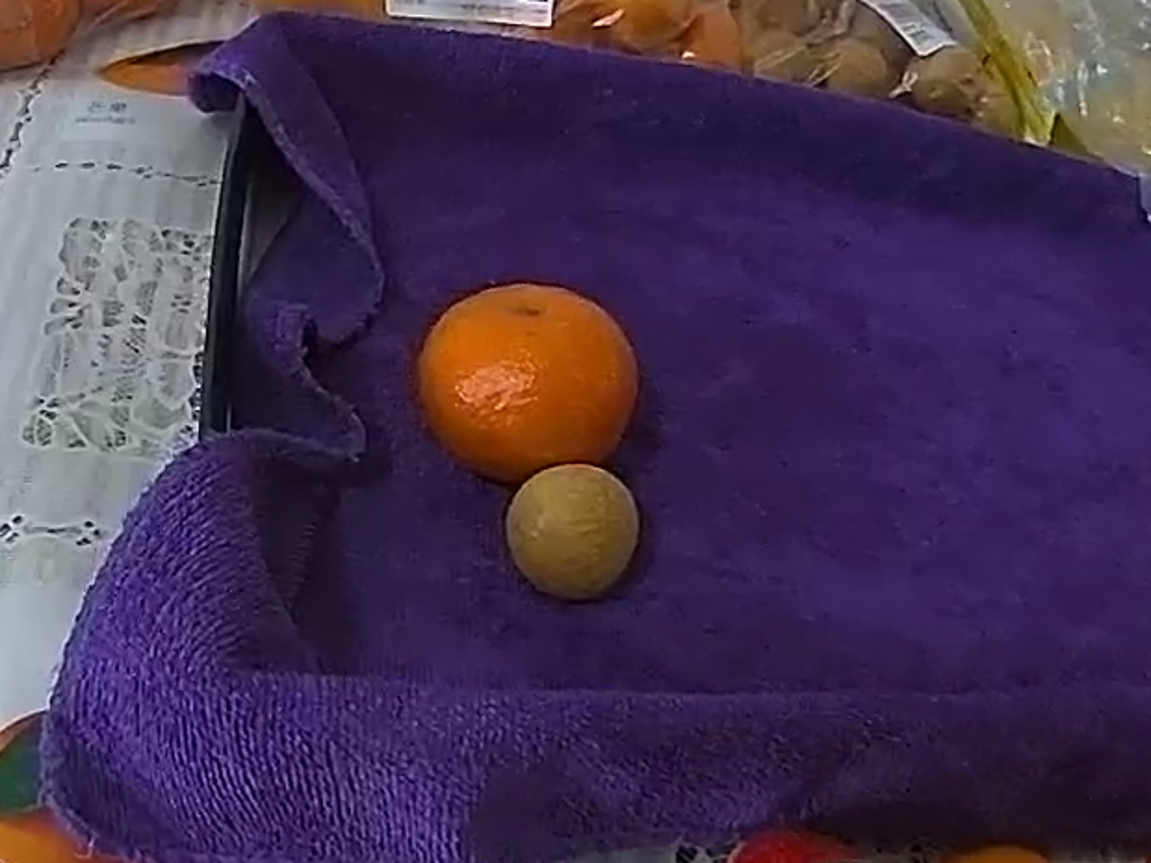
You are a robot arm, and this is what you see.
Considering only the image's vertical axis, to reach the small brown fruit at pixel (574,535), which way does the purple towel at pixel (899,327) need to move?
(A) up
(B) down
B
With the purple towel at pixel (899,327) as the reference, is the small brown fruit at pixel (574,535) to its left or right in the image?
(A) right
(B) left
B
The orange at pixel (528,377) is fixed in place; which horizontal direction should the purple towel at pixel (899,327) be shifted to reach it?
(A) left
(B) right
A
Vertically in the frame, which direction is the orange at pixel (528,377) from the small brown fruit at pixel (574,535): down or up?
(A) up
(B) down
A
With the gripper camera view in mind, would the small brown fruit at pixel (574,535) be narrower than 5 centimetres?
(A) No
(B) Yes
B
